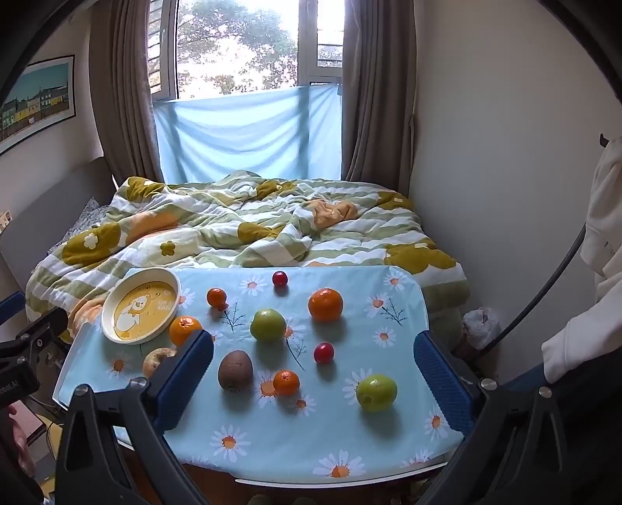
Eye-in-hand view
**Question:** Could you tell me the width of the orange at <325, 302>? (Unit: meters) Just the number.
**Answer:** 0.057

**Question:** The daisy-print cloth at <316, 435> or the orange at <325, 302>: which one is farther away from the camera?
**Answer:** orange

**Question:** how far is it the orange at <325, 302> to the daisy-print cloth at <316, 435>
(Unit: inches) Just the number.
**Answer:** 8.1

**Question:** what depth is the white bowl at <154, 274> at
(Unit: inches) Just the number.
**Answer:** 17.8

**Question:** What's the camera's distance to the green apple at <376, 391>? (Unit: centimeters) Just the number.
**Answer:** 25.9

